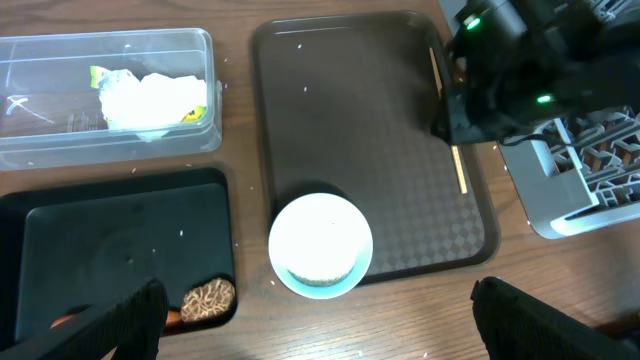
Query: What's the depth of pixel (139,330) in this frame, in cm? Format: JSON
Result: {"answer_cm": 8.1}
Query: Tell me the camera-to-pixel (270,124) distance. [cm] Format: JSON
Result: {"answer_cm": 46.5}
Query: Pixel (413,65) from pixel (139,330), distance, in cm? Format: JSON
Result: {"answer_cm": 51.9}
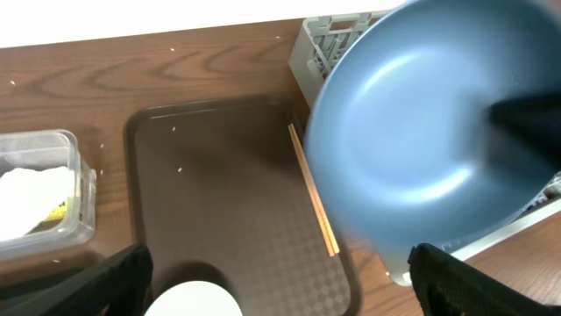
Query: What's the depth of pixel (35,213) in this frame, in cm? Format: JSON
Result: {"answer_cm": 37.0}
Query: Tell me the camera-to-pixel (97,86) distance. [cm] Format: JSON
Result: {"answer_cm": 49.6}
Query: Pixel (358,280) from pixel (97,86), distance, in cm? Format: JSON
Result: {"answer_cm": 54.5}
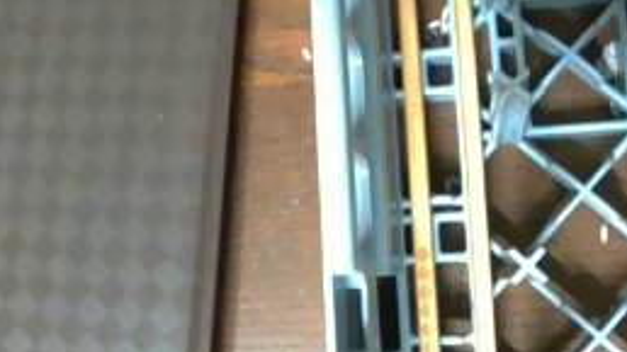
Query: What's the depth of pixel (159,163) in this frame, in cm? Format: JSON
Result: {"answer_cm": 35.7}
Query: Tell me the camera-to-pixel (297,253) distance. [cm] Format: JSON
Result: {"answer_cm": 34.1}
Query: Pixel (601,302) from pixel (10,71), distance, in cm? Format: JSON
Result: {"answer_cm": 28.6}
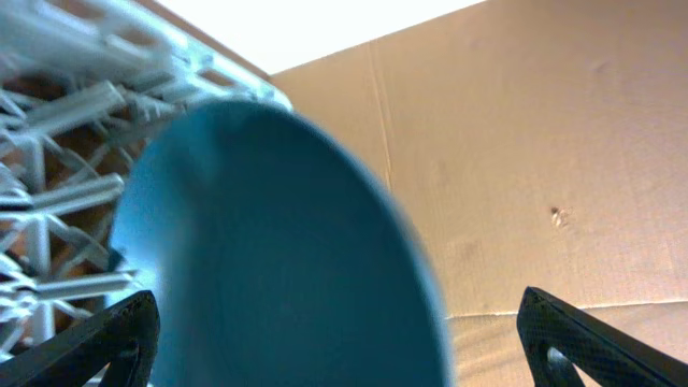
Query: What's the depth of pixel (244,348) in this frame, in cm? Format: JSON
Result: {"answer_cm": 19.3}
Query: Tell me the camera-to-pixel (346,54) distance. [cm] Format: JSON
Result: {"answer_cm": 54.9}
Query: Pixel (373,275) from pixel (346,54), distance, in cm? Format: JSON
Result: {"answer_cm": 47.6}
